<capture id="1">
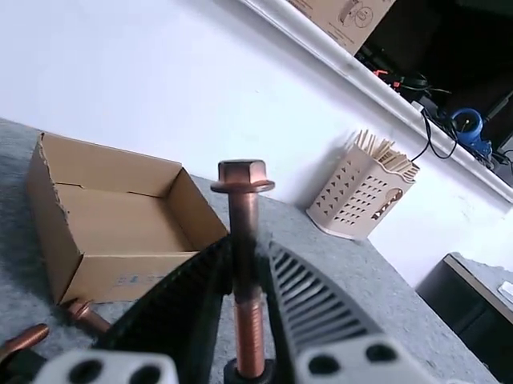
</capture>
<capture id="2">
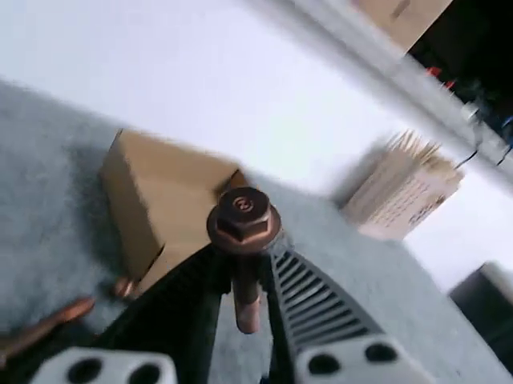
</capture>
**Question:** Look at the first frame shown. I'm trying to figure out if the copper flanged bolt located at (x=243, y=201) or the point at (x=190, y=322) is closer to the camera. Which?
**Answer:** The point at (x=190, y=322).

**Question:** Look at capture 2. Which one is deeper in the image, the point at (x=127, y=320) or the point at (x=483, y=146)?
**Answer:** The point at (x=483, y=146).

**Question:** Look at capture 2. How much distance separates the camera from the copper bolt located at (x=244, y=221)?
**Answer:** 11.1 cm.

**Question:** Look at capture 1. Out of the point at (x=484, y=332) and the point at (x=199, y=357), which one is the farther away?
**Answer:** The point at (x=484, y=332).

